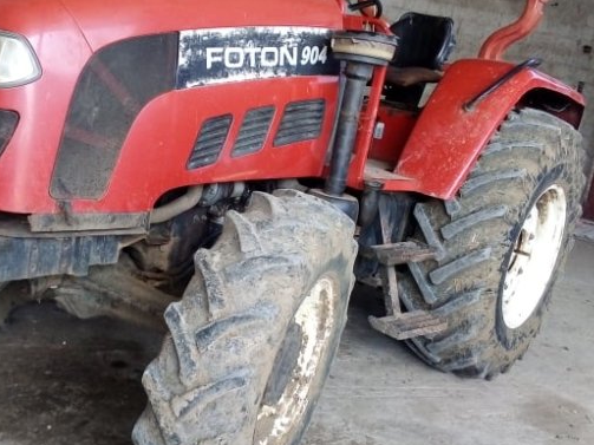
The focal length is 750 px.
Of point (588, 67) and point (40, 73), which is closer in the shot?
point (40, 73)

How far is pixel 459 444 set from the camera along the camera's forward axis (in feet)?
8.99

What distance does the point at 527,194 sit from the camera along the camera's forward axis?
2933 millimetres

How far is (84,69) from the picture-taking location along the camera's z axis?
171 centimetres

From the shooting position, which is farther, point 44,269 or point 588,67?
point 588,67

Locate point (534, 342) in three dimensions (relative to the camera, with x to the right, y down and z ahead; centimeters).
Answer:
(121, 62, 392)

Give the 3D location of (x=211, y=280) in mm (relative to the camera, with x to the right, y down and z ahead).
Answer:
(-197, 134, 1727)

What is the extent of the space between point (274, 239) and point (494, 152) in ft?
4.56

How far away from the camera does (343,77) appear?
2423mm

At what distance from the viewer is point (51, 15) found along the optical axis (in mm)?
1676

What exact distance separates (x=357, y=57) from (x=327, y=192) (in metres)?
0.44

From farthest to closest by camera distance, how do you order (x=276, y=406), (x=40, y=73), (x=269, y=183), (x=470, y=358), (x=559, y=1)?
1. (x=559, y=1)
2. (x=470, y=358)
3. (x=269, y=183)
4. (x=276, y=406)
5. (x=40, y=73)

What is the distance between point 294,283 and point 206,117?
53 centimetres

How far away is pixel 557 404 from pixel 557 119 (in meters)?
1.21

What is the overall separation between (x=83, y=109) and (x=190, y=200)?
1.69 ft

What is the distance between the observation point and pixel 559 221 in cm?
350

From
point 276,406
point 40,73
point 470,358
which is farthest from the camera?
point 470,358

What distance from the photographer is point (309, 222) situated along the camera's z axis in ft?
6.49

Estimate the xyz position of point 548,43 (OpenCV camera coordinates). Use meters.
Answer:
(2.57, -1.84, 7.85)

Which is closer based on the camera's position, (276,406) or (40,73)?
(40,73)

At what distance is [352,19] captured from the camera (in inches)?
98.3

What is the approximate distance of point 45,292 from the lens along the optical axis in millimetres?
2507

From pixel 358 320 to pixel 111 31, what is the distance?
2.38 m
